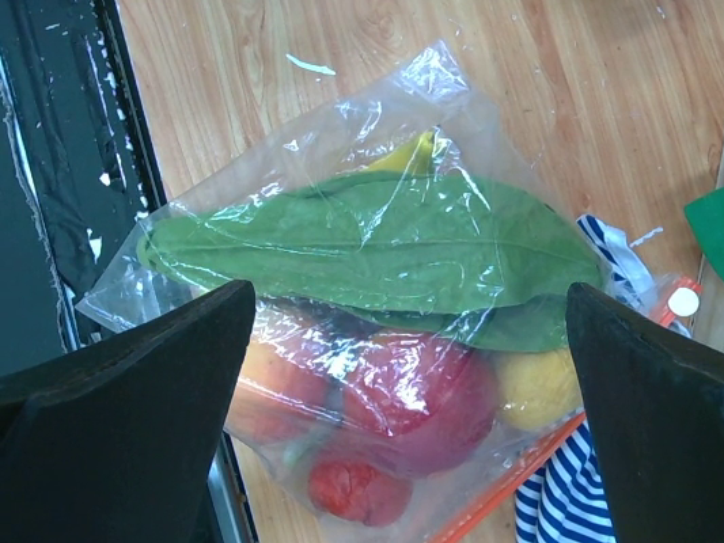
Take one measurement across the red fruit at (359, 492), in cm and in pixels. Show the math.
Real size: about 5.3 cm
Opposite edges: (310, 476), (404, 507)
Size in the image = sqrt((404 - 310)^2 + (507 - 476)^2) = 99 px
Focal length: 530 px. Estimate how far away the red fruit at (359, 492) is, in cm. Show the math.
Depth = focal length * real size / size in the image = 530 * 5.3 / 99 = 28.4 cm
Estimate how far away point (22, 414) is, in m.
0.07
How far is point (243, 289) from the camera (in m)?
0.14
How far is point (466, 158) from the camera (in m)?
0.26
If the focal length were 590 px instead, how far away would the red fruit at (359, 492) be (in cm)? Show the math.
Depth = focal length * real size / size in the image = 590 * 5.3 / 99 = 31.6 cm
